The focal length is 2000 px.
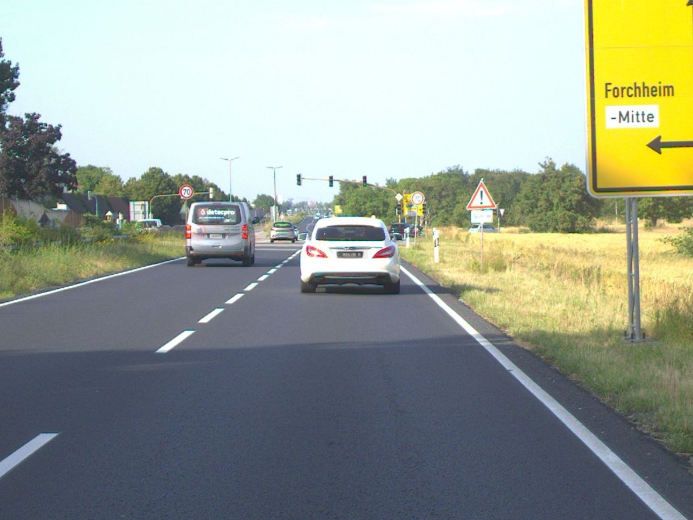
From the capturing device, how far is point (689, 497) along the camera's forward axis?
10.7m

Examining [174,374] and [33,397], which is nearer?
[33,397]

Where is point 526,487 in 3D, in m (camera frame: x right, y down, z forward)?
(0.99, 1.25, 11.04)

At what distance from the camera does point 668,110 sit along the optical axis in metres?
23.7

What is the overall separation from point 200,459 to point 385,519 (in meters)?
2.46

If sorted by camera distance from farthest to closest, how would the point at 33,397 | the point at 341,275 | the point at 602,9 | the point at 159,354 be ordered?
the point at 341,275 → the point at 602,9 → the point at 159,354 → the point at 33,397

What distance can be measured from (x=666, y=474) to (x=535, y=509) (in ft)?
5.23

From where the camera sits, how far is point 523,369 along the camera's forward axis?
1889cm

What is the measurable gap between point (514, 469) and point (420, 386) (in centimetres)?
568

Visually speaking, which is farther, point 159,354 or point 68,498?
point 159,354

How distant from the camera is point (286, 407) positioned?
50.4 feet

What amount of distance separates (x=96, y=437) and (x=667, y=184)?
11.9 m

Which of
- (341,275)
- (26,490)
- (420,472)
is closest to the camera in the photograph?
(26,490)

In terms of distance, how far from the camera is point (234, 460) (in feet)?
39.9

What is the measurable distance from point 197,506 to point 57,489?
3.48 feet

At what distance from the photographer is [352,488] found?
10.9 m

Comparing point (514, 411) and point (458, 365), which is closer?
point (514, 411)

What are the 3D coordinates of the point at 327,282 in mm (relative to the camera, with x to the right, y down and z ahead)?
(-349, 400, 36804)

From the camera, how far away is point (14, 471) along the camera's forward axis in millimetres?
11645

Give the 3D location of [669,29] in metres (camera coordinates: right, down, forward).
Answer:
(3.82, -2.71, 23.67)

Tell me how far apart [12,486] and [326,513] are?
77.0 inches

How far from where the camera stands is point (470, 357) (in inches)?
805

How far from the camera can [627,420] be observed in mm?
14423
